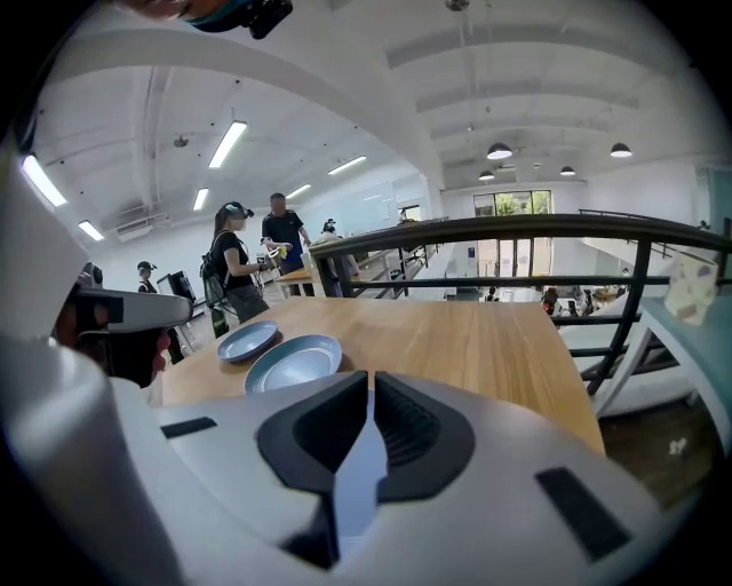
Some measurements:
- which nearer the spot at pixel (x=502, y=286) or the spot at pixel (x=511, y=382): spot at pixel (x=511, y=382)
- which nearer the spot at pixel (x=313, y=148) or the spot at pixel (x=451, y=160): spot at pixel (x=313, y=148)
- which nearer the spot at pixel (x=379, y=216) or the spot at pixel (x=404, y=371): spot at pixel (x=404, y=371)
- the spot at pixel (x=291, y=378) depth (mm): 359
